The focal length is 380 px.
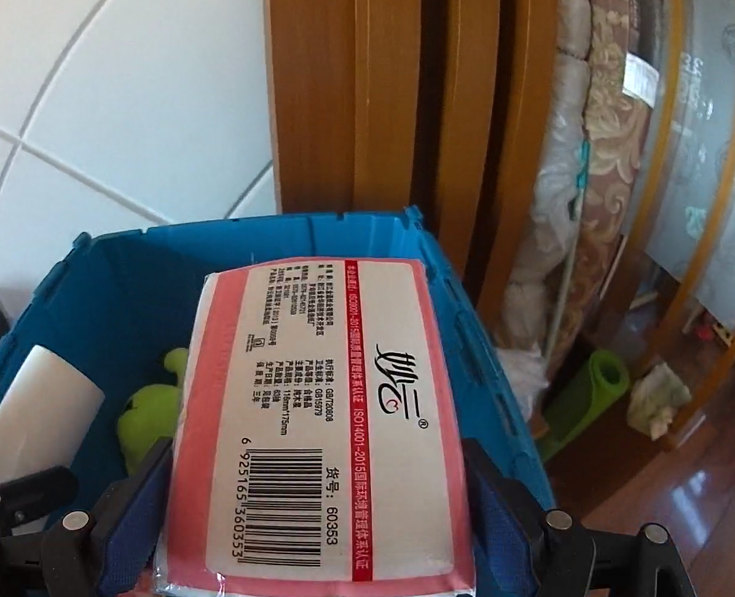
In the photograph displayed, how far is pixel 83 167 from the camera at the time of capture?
1.555 feet

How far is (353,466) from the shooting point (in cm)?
8.4

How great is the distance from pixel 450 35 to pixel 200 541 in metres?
0.636

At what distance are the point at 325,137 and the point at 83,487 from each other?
1.807 ft

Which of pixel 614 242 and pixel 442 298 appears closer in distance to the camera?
pixel 442 298

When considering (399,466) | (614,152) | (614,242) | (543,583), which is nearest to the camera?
(543,583)

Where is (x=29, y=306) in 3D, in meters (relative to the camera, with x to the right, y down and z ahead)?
(-0.311, -0.002, 0.249)

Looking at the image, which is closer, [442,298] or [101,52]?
[442,298]

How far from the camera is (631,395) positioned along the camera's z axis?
2.877 feet

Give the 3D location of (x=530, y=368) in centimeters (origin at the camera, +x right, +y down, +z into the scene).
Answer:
(41.3, 16.4, 87.8)

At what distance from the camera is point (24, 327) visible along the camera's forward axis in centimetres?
23.4

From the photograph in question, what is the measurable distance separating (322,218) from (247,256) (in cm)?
9.6

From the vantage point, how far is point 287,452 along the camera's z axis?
3.37 inches

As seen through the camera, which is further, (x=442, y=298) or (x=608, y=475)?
(x=608, y=475)

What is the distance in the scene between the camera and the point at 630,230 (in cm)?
86.5

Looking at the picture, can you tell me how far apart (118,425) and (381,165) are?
19.52 inches

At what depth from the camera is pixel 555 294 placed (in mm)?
862

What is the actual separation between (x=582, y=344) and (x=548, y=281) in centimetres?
32.3

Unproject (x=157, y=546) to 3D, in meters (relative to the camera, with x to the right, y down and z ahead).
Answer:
(-0.051, 0.062, 0.069)

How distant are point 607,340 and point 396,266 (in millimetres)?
1172

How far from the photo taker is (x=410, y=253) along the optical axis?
385 millimetres

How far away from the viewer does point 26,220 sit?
1.508 feet

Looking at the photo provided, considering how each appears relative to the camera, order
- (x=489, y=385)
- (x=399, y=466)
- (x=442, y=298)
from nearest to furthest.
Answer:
(x=399, y=466), (x=489, y=385), (x=442, y=298)
